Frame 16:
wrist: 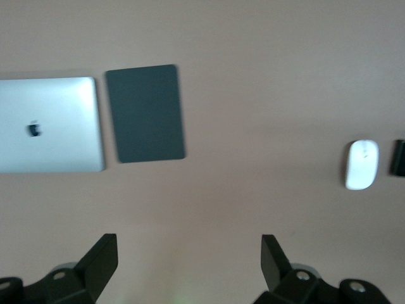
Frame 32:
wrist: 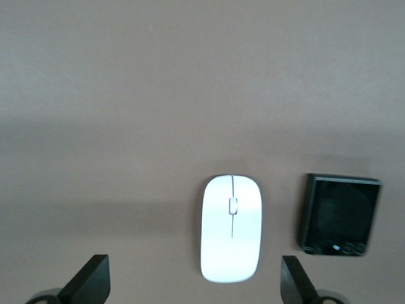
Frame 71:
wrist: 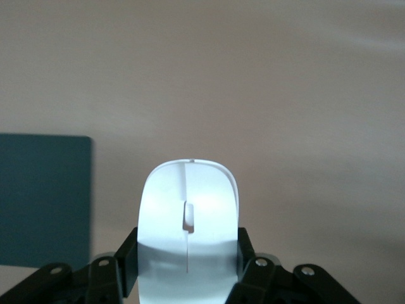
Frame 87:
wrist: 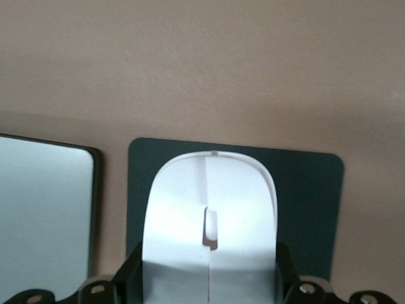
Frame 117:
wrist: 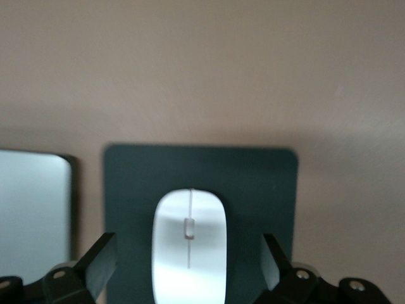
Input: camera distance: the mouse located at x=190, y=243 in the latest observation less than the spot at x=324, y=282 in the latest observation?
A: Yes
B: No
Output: B: No
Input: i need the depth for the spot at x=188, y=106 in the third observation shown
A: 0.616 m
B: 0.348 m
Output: B: 0.348 m
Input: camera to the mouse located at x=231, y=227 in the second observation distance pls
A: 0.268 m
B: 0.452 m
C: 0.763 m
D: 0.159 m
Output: A: 0.268 m
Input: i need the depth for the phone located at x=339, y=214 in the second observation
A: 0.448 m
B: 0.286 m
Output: B: 0.286 m
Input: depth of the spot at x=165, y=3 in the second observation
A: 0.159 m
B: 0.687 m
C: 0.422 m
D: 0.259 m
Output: D: 0.259 m
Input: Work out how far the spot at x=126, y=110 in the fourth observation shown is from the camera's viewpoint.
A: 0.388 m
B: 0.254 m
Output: B: 0.254 m
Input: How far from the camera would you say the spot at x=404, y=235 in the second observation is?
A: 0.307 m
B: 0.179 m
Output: A: 0.307 m
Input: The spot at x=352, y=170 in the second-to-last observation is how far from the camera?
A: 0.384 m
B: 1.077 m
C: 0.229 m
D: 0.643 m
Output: C: 0.229 m
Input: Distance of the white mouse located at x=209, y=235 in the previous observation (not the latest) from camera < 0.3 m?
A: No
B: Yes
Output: B: Yes
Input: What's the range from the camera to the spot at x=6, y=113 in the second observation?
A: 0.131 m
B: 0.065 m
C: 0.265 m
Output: C: 0.265 m
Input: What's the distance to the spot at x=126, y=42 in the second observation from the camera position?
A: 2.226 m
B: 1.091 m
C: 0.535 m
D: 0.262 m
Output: D: 0.262 m
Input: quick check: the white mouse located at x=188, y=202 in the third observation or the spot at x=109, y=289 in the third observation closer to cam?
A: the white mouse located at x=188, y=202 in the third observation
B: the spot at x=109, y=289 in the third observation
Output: B: the spot at x=109, y=289 in the third observation
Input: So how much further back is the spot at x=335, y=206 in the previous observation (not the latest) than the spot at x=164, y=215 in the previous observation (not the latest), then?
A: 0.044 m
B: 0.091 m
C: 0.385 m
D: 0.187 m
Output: B: 0.091 m
